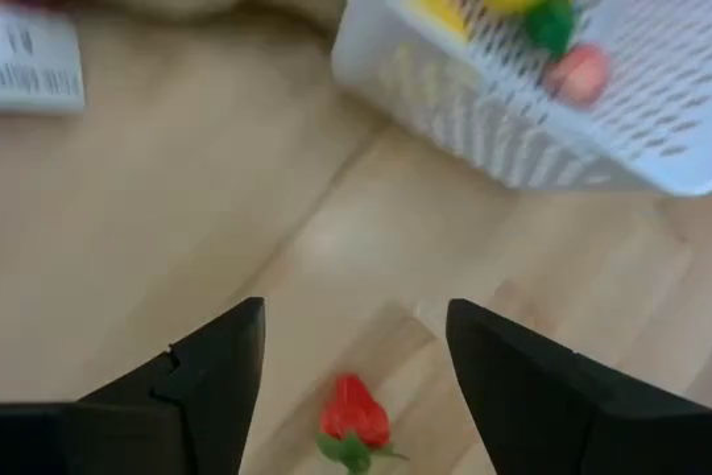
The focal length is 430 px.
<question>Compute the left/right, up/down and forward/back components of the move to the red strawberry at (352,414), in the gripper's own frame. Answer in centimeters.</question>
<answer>Go 0.6 cm right, 9.7 cm down and 7.3 cm forward.</answer>
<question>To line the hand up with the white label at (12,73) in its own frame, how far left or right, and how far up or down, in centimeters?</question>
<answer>To line the gripper up with the white label at (12,73) in its own frame, it should move 14.2 cm left and 6.2 cm up.</answer>
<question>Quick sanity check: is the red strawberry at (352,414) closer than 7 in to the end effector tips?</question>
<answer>yes</answer>
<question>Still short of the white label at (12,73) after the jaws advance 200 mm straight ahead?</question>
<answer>no</answer>
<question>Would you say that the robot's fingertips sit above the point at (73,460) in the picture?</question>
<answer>Yes.</answer>
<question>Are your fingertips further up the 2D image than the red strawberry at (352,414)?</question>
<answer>Yes.</answer>
